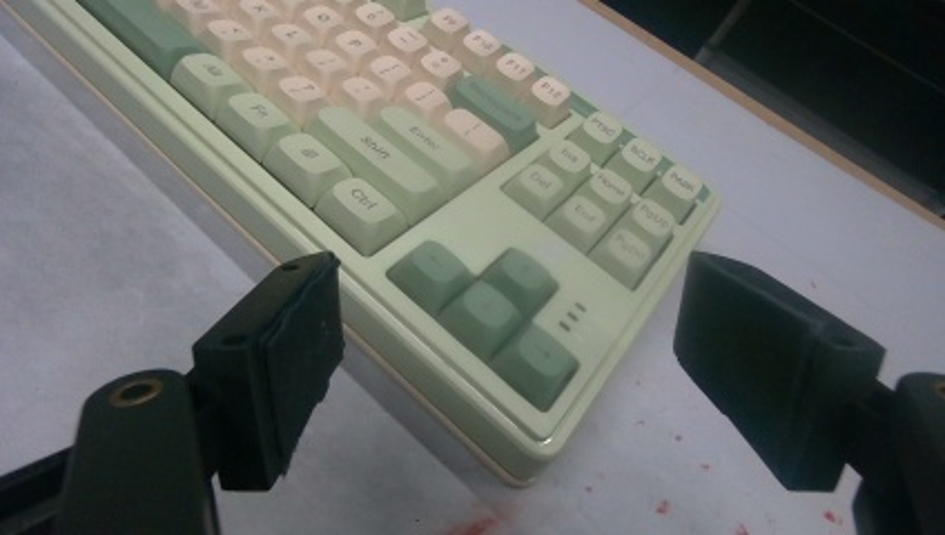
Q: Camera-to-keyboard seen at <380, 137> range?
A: Approximately 0.161 meters.
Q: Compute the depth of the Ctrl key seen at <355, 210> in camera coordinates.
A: Approximately 0.140 meters.
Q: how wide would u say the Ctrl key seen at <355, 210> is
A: Approximately 0.022 meters.
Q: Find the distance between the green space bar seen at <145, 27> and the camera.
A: Approximately 0.161 meters.
